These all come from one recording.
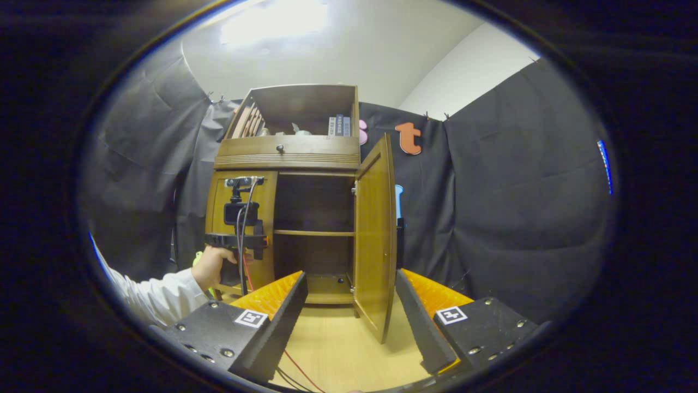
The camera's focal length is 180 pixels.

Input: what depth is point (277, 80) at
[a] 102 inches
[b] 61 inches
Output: [b]
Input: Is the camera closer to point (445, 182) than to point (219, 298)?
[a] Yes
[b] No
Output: [b]
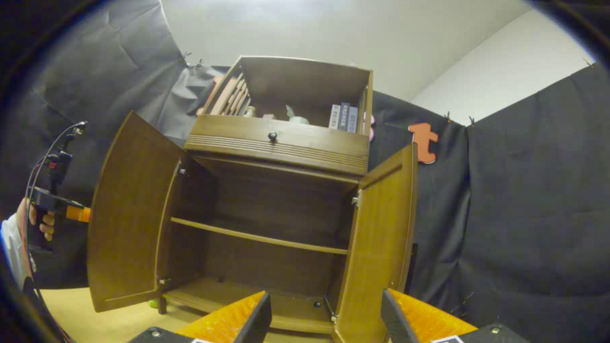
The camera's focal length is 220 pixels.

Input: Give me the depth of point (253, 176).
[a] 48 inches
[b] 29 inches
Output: [b]
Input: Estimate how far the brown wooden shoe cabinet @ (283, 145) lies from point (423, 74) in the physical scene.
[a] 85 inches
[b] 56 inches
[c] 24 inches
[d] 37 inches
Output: [a]
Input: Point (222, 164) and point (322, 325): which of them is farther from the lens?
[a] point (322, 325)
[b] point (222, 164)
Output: [b]
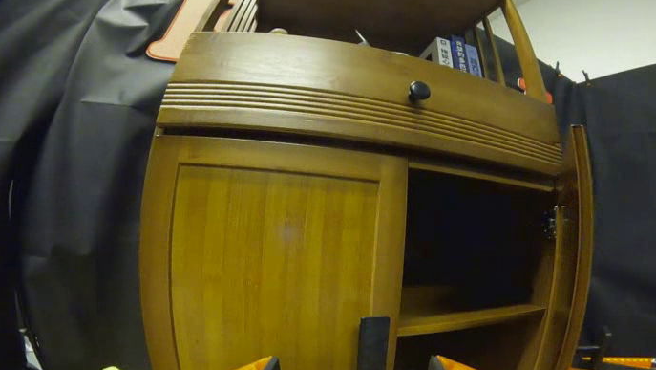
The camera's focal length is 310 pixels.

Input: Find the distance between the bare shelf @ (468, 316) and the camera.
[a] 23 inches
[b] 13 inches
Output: [b]
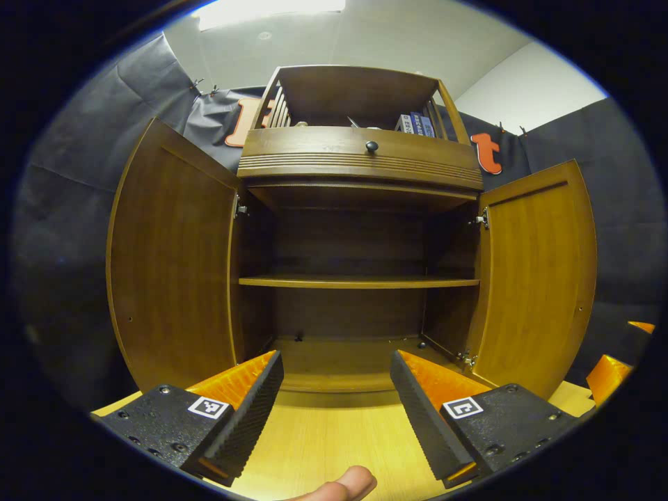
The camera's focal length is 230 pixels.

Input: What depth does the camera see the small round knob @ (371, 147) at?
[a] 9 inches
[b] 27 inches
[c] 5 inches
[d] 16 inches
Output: [d]
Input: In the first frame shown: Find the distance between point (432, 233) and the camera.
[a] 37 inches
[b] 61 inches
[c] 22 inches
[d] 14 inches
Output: [a]
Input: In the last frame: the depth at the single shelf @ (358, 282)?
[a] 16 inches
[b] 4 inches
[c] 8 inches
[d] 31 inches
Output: [a]
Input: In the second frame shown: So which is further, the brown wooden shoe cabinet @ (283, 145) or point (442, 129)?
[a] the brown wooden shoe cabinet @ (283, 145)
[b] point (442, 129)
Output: [b]
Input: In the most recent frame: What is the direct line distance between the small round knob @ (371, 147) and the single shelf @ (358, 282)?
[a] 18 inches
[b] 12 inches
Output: [b]
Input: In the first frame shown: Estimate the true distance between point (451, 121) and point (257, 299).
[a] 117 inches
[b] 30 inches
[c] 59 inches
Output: [c]
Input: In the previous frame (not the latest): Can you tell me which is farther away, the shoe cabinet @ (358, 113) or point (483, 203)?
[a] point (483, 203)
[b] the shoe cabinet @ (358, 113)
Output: [a]
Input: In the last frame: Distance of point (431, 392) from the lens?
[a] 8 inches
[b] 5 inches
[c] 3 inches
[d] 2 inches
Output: [c]
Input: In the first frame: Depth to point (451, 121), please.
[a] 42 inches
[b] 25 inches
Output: [a]
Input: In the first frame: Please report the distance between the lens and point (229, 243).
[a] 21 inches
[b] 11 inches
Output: [b]
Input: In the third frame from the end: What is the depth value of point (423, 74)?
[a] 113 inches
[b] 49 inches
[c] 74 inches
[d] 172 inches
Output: [c]
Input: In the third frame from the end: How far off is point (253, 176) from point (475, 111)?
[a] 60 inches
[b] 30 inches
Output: [a]
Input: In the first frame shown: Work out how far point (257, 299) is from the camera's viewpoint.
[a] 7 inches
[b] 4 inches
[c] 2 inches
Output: [b]
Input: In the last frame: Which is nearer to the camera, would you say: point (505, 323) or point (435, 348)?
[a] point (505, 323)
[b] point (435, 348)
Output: [a]
